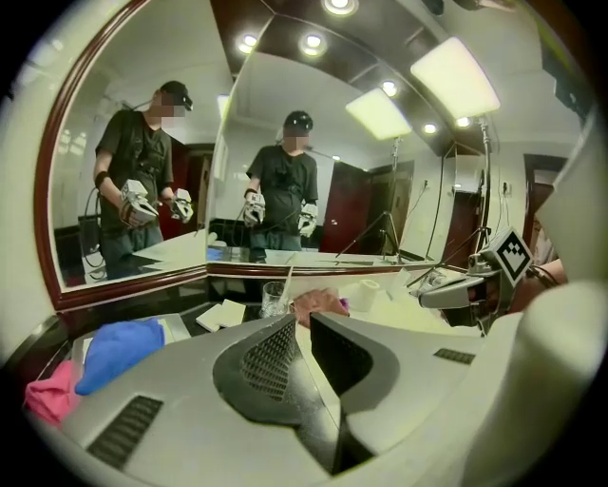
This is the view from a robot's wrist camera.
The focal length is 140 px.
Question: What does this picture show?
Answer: A fisheye view over a gripper's jaws shows a cluttered counter with cloths and a glass, in front of mirrors reflecting a person in dark clothes and bright studio lights.

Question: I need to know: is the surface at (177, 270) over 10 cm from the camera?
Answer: Yes

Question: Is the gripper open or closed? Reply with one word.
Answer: Open

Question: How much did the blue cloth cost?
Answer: I can't tell the blue cloth's price from a photo.

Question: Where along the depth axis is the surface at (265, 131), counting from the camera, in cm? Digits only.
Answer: 151.0

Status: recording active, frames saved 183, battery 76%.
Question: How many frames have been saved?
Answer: 183 frames have been saved.

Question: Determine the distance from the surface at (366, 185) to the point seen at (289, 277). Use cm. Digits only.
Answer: 215.9

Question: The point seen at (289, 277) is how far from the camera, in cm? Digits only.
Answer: 40.4

